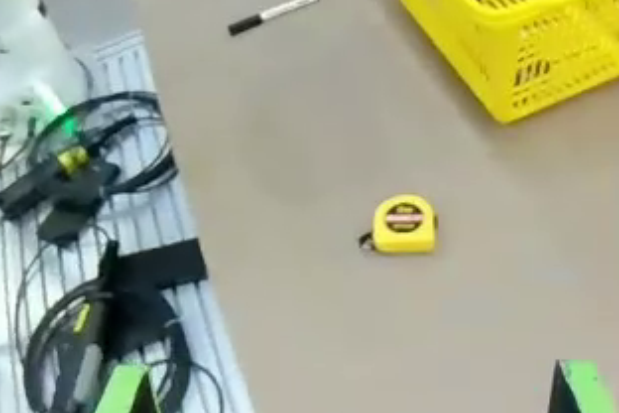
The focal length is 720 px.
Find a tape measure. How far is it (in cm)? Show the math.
Pixel: (401, 227)
Opposite edges: (371, 225), (435, 225)
Size in the image = 435 − 371 = 64 px
Physical size ≈ 6.2 cm
Distance = focal length × physical size ÷ size in the image = 720 × 6.2 ÷ 64 = 69.8 cm
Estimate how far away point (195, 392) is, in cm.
79.9
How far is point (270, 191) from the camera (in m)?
0.786
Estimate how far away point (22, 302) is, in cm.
91.5
